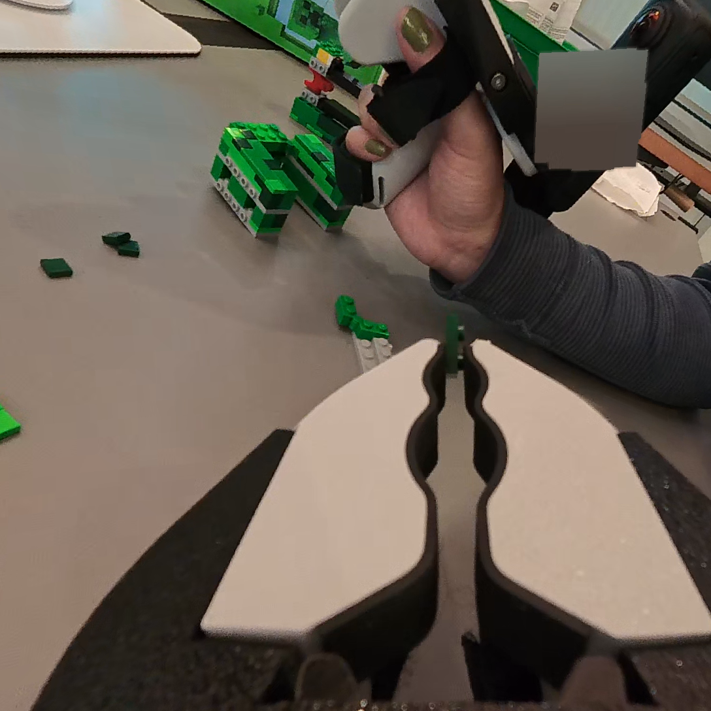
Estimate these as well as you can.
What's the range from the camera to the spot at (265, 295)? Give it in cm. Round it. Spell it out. Twenty-eight centimetres.
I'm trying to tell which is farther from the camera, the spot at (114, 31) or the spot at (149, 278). The spot at (114, 31).
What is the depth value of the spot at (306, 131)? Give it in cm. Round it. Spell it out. Forty-five centimetres.
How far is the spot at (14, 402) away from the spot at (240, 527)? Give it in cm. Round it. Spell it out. Fourteen centimetres.
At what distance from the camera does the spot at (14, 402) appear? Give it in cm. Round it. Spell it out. Nineteen centimetres.
